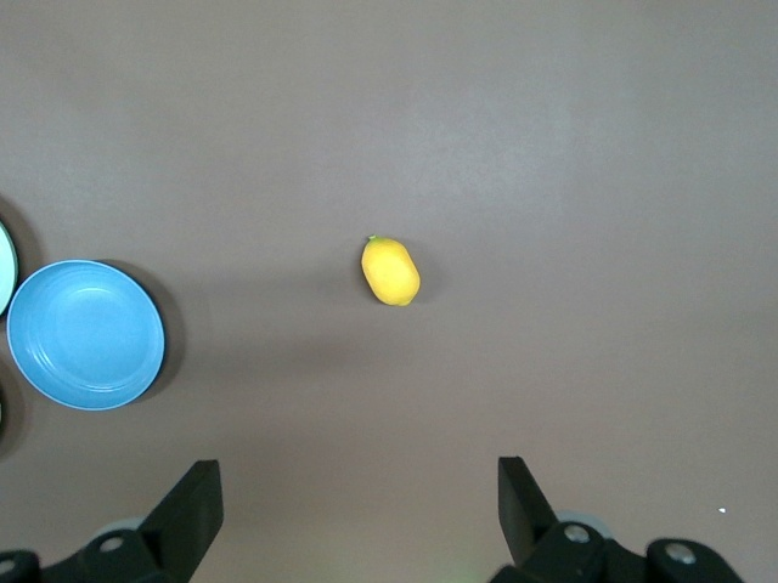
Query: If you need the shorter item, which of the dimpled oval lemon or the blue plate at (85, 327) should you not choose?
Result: the blue plate
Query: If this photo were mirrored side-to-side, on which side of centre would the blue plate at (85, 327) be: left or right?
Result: right
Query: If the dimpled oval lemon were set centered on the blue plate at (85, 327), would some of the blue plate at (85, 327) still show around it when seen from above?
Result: yes
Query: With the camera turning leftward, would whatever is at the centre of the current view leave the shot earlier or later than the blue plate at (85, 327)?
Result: earlier
